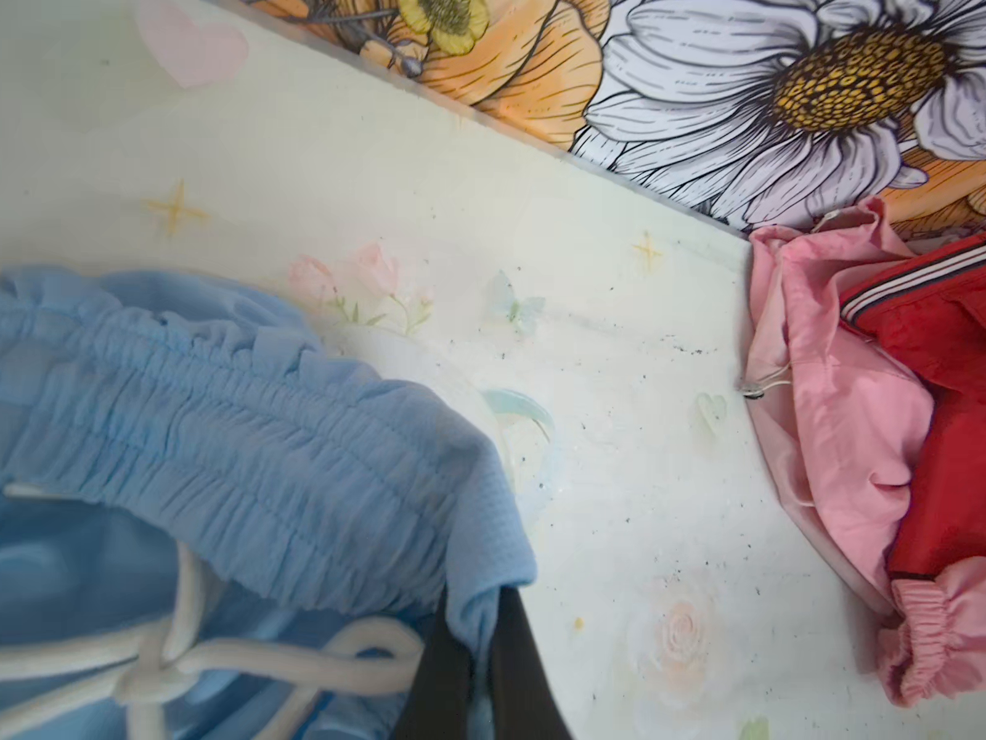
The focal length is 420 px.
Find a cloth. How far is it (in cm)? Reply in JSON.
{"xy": [842, 427], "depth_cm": 32.5}
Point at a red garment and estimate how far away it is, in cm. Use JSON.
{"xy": [965, 317], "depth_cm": 34.6}
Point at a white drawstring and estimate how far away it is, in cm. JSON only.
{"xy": [755, 389], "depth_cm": 35.5}
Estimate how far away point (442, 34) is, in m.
0.28
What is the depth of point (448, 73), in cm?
30.8
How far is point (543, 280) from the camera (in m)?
0.30
